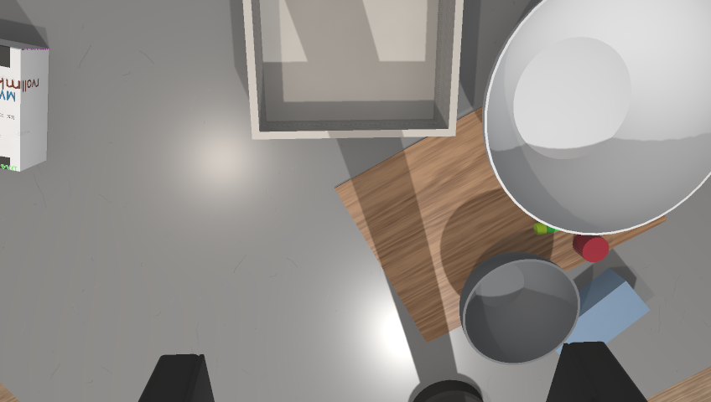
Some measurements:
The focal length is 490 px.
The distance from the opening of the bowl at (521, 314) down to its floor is 61 millimetres.
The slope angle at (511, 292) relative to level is 0°.
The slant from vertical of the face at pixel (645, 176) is 35°.
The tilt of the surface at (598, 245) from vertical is 90°.
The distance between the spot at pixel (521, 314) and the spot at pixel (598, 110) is 228 millimetres.
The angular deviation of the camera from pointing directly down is 18°.
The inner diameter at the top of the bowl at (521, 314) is 112 millimetres.
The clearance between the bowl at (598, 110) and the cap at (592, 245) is 48 millimetres.
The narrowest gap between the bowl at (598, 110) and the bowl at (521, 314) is 37 millimetres.
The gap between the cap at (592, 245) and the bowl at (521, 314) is 37 millimetres.
